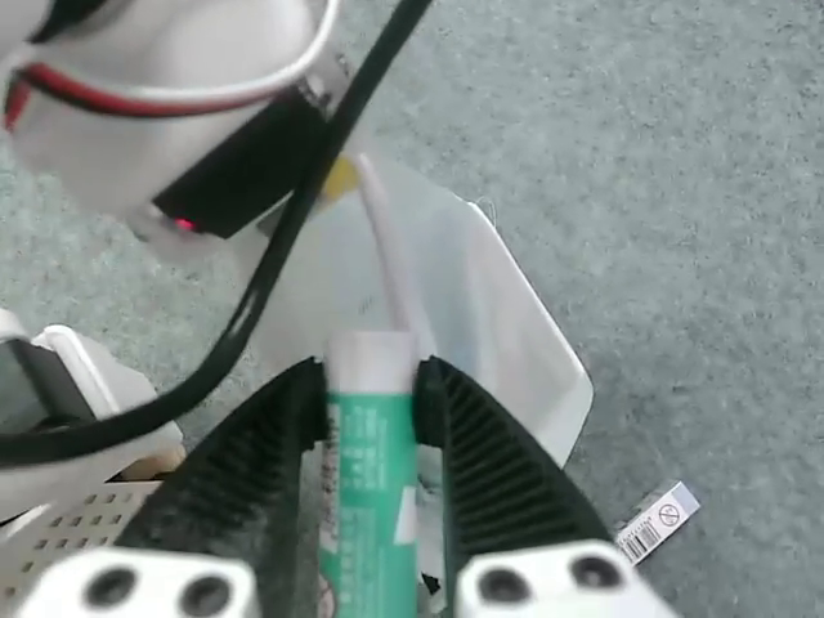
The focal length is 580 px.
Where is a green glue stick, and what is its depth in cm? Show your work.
Position in the image: (370, 449)
Opposite edges: (321, 474), (415, 475)
Span in pixels = √((415 − 321)² + (475 − 474)²) = 94 px
Real span ≈ 2.0 cm
Distance = focal length × real span ÷ span in pixels = 580 × 2.0 ÷ 94 = 12.3 cm
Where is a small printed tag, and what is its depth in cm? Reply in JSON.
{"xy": [667, 509], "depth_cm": 27.8}
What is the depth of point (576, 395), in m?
0.305
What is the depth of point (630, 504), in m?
0.293
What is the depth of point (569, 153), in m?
0.343
